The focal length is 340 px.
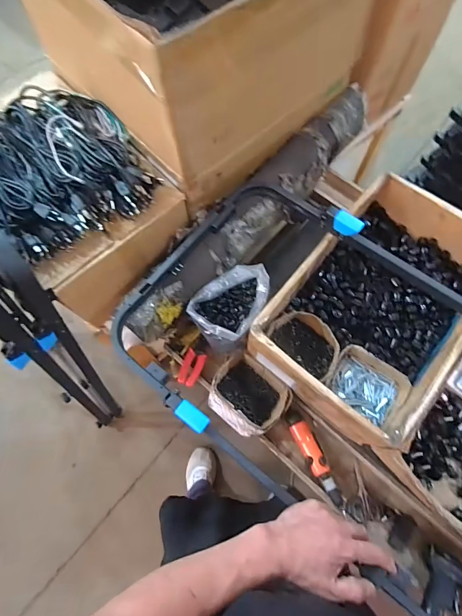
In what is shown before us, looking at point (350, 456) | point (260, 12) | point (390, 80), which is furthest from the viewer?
point (390, 80)

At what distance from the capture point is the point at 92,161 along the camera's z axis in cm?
68.8

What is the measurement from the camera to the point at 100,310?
774 millimetres

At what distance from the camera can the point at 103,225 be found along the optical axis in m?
0.715

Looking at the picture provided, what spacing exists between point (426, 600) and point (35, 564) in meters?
1.457

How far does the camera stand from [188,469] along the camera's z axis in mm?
1331

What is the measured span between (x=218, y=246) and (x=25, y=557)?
1.541 meters

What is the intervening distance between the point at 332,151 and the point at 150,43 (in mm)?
538

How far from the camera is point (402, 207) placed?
0.838m

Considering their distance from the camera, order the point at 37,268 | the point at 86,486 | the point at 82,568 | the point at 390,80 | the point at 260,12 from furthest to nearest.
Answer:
the point at 86,486, the point at 82,568, the point at 390,80, the point at 37,268, the point at 260,12

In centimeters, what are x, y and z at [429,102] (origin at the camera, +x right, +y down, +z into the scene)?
(112.1, -116.0, 191.8)

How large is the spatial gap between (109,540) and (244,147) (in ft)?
4.799

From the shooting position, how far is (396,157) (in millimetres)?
2192

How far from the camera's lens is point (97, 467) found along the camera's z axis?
1.437 metres

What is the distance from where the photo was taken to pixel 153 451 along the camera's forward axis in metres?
1.475

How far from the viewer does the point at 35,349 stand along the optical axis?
2.346 feet

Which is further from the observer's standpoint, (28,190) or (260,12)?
(28,190)

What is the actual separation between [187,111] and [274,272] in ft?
1.850

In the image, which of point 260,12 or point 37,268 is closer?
point 260,12

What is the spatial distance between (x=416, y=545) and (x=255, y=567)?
0.502m

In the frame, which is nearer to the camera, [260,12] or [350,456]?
[260,12]

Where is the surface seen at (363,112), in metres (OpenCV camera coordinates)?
(0.356, -0.523, 0.911)

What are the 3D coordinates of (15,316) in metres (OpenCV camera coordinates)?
(-0.392, 0.016, 0.619)
